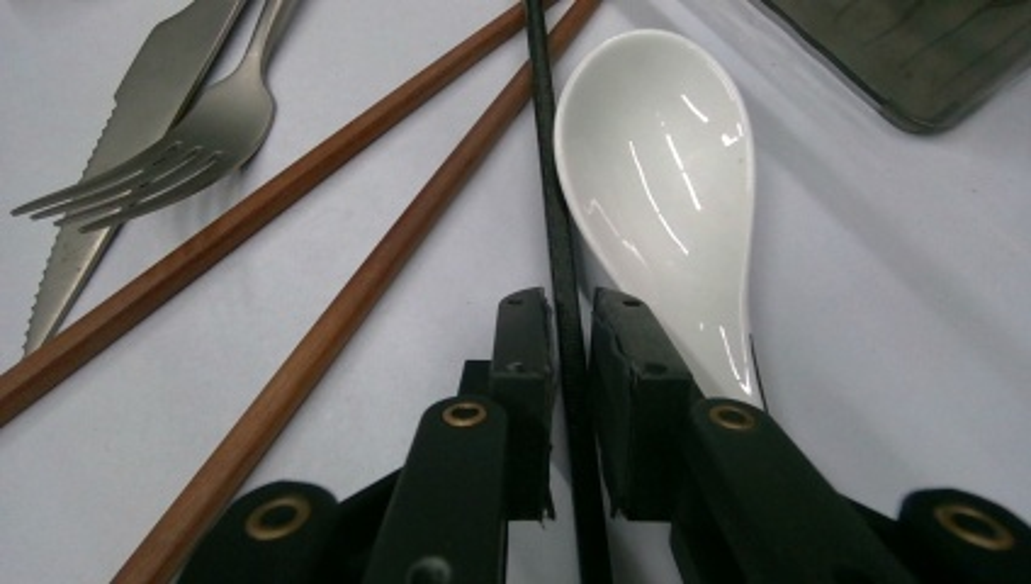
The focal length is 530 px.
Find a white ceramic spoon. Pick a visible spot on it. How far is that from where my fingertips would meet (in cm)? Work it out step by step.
Where the fingertips would meet: pixel (556, 323), depth ≈ 11.2 cm
White ceramic spoon: pixel (652, 135), depth ≈ 11.7 cm
Ahead = object depth − fingertip depth = 11.7 − 11.2 = 0.5 cm
Right of the fingertips ≈ 2.2 cm
Down from the fingertips ≈ -4.1 cm
Total distance = √(ahead² + right² + down²) = √(0.5² + 2.2² + (-4.1)²) = 4.7 cm
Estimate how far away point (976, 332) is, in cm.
11.3
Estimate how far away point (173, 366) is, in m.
0.12
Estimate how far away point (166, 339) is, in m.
0.12
